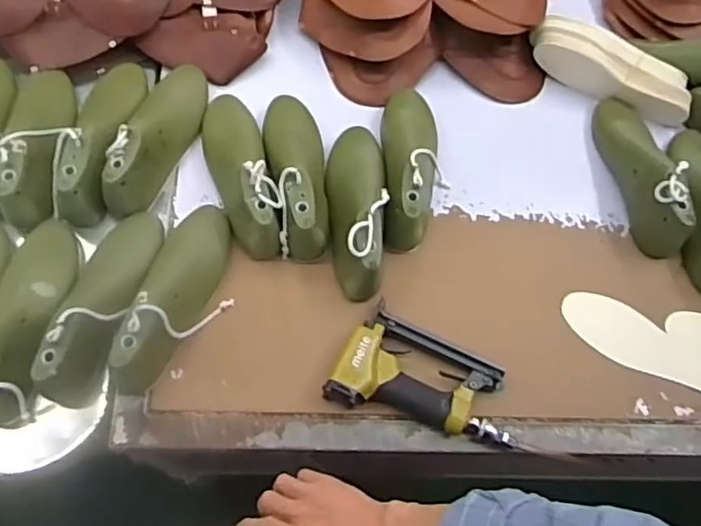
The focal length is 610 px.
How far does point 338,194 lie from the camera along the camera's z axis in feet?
2.669

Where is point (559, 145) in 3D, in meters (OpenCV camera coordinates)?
(0.323, -0.181, 0.958)

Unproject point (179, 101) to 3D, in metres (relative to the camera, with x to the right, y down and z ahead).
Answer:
(-0.238, -0.225, 0.837)

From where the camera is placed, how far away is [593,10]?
3.484 feet

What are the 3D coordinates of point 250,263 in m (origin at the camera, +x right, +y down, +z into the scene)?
(-0.134, 0.001, 0.811)

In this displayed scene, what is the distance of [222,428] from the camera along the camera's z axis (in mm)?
718

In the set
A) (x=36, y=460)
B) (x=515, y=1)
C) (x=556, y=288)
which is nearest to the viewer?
(x=36, y=460)

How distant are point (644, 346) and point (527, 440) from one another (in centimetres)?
21.1

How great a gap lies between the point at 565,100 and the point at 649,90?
11.9 centimetres

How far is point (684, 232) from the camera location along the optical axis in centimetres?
81.7

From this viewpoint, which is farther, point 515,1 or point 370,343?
point 515,1

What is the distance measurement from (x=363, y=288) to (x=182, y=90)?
0.387 meters

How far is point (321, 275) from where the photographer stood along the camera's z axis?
82.4cm

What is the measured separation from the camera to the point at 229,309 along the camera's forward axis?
0.782 meters

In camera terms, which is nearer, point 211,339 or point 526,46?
point 211,339

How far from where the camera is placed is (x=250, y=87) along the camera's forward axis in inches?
36.06

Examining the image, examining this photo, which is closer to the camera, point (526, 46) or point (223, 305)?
point (223, 305)

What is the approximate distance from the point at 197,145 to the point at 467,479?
28.50 inches

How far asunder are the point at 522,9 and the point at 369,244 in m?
0.463

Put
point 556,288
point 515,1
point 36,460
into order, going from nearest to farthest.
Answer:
point 36,460
point 556,288
point 515,1

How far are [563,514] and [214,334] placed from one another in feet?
1.506

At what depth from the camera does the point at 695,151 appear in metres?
0.915

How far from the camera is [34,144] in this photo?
0.763m
